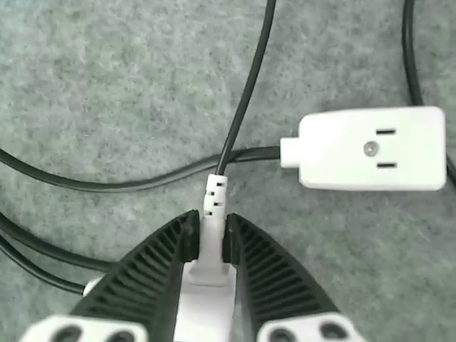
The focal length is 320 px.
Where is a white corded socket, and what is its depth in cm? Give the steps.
Position in the image: (379, 149)
Opposite edges: (363, 109), (363, 189)
Size in the image = 189 − 109 = 80 px
Actual size ≈ 2.9 cm
Depth = focal length × actual size ÷ size in the image = 320 × 2.9 ÷ 80 = 11.6 cm
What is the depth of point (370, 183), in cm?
11.6
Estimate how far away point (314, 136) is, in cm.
12.0
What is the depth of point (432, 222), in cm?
13.4
